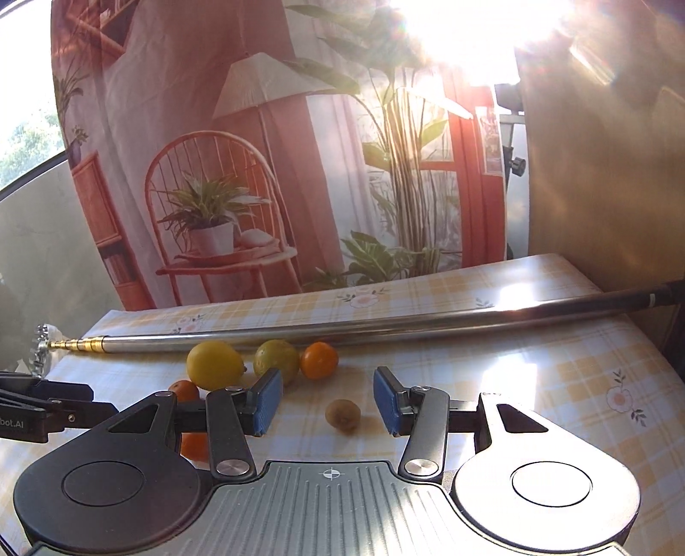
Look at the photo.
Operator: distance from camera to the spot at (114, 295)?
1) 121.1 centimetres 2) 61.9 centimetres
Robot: 1
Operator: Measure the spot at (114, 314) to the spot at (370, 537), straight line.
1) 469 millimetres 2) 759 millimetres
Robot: 2
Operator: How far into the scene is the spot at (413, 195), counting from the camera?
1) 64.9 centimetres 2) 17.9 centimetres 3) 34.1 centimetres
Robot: 1
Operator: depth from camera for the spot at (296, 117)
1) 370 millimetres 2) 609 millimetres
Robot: 2
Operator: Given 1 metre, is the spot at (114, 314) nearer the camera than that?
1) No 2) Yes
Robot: 2
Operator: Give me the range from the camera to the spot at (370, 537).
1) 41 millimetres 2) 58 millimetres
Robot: 1
